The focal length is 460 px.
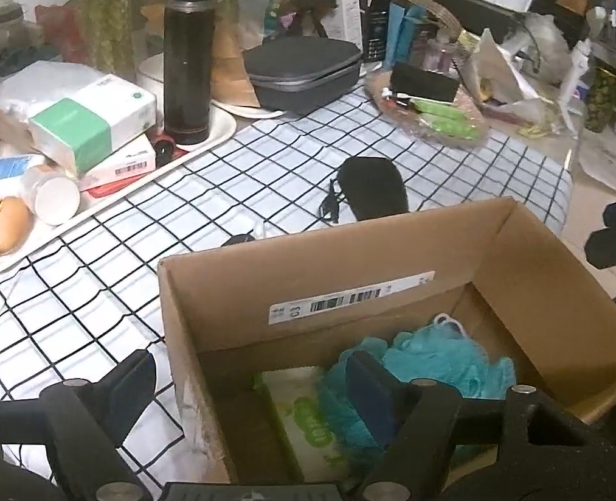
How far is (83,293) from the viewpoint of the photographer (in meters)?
0.392

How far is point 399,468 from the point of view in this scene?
0.222ft

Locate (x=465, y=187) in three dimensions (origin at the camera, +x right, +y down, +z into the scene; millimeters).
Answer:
(231, -91, 626)

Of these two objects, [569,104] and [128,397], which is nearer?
[128,397]

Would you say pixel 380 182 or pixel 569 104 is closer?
pixel 380 182

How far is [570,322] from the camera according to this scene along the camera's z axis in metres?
0.282

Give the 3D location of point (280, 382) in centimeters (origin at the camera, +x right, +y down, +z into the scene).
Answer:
(-2.0, 10.1, 33.6)

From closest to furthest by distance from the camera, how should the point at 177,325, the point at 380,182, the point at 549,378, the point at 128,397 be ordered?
the point at 128,397 → the point at 177,325 → the point at 549,378 → the point at 380,182

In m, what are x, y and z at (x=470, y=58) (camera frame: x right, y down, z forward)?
(0.327, -0.371, 0.789)

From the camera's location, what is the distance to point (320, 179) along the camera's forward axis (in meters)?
0.580

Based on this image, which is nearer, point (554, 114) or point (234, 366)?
point (234, 366)

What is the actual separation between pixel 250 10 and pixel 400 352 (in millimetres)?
754

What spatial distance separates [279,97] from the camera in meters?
0.639

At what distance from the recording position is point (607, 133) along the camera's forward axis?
4.566 feet

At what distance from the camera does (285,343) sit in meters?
0.307

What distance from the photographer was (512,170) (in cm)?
69.1

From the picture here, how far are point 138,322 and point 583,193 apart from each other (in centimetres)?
129.3

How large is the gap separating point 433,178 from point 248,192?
0.887ft

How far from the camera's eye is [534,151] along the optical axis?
2.483 feet

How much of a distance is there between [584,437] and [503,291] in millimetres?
280

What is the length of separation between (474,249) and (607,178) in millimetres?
1162

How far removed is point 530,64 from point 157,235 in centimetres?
100.7

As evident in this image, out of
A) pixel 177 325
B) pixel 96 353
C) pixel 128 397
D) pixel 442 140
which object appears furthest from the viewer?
pixel 442 140
